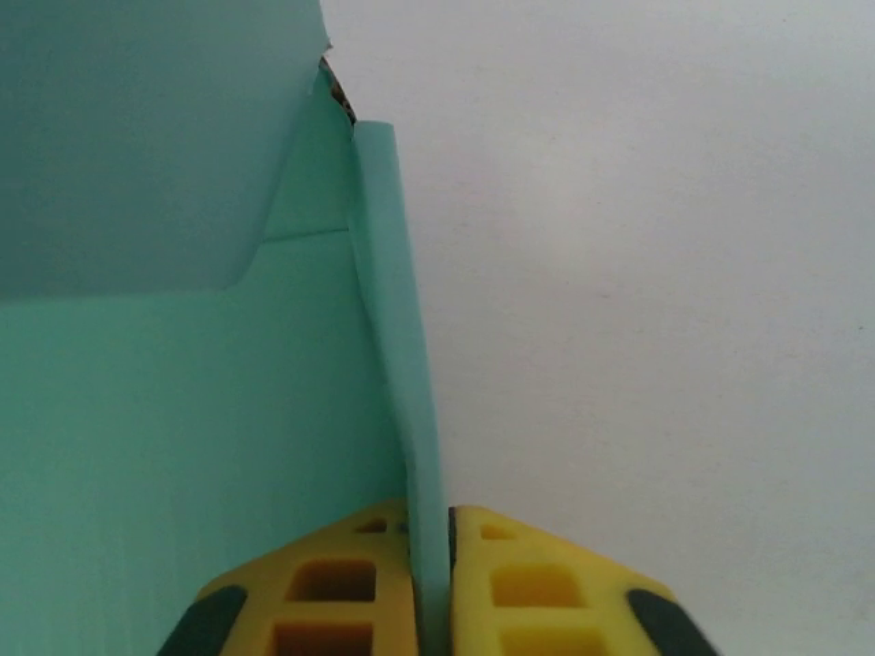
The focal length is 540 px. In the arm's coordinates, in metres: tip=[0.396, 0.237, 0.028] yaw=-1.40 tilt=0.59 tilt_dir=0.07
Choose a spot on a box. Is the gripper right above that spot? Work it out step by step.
Box: at (179, 409)
Spot straight below the gripper: (441, 516)
Offset right in the picture ≈ -0.049 m
Offset up in the picture ≈ 0.022 m
Picture right, in the arm's axes = (cos(yaw), sin(yaw)) = (cos(-1.40), sin(-1.40)) = (0.170, -0.985)
Picture up, in the arm's axes = (-sin(yaw), cos(yaw)) = (0.985, 0.170)
Move = offset right * picture right + offset up * picture up = -0.049 * (0.170, -0.985) + 0.022 * (0.985, 0.170) = (0.013, 0.052) m
Target = tip + move = (0.396, 0.237) + (0.013, 0.052) = (0.409, 0.289) m
Length of the move = sqrt(0.013^2 + 0.052^2) = 0.054 m
Lined up (within 0.02 m)? 0.054 >= 0.02, so no
